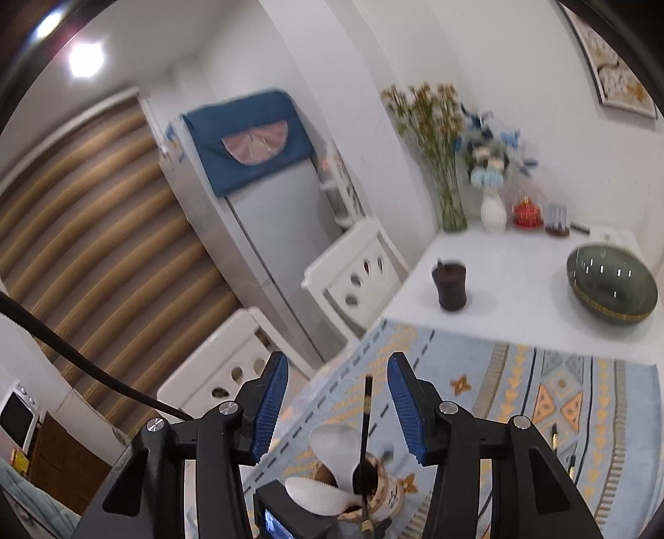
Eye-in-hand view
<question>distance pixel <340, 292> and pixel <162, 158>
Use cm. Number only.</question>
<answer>110.1</answer>
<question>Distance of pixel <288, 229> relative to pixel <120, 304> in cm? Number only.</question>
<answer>105.6</answer>
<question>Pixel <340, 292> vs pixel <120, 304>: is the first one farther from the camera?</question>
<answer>Nope</answer>
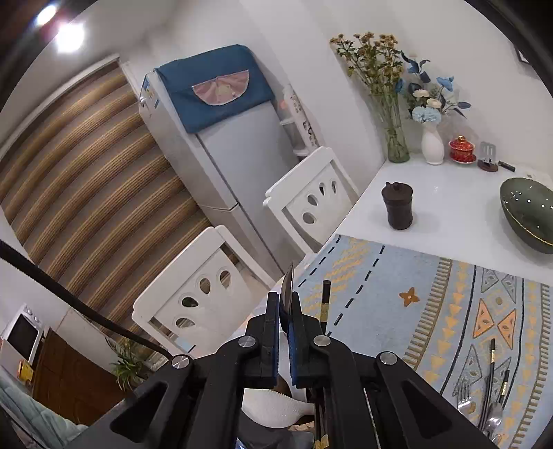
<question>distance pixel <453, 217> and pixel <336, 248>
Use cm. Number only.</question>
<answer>33.3</answer>
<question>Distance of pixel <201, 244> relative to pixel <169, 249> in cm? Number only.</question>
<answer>103.2</answer>
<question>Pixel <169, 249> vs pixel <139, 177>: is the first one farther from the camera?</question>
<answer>Yep</answer>
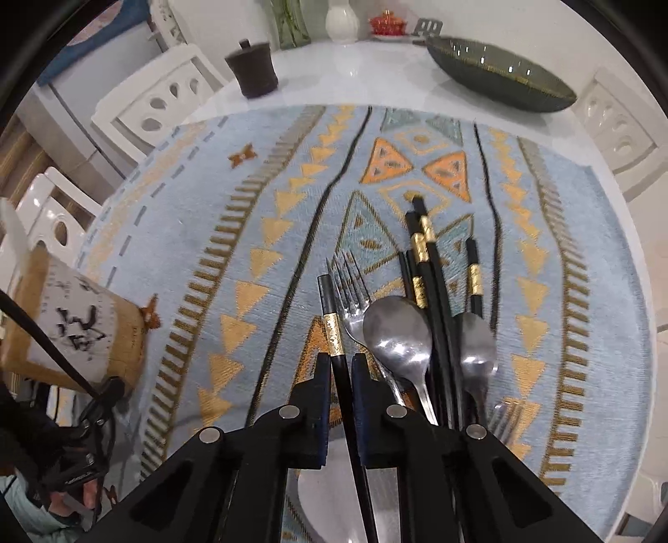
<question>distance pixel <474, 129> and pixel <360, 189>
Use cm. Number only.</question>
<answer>18.5</answer>
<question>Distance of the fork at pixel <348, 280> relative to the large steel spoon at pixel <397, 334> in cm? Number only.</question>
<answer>4.8</answer>
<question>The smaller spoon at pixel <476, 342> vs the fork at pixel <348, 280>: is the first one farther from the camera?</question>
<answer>Nope</answer>
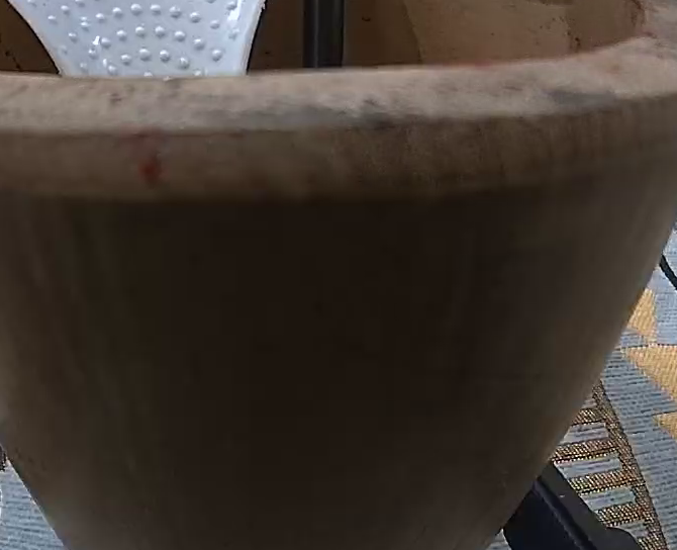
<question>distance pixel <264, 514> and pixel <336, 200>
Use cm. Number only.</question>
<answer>3.3</answer>
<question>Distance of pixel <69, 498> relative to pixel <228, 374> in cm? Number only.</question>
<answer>3.3</answer>
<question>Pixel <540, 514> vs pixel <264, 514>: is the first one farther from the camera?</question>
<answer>Yep</answer>
